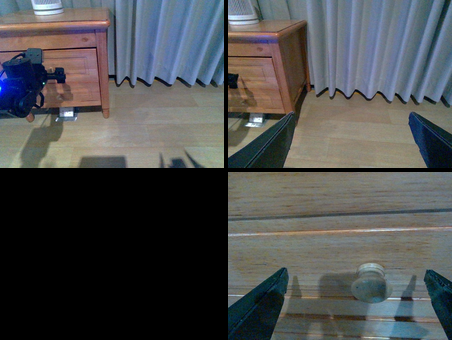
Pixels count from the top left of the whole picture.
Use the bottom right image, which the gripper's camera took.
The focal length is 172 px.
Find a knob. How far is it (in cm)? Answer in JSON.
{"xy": [371, 285], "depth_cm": 10.7}
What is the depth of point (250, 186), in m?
0.08
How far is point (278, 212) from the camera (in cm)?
9.3
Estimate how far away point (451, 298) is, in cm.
8.1
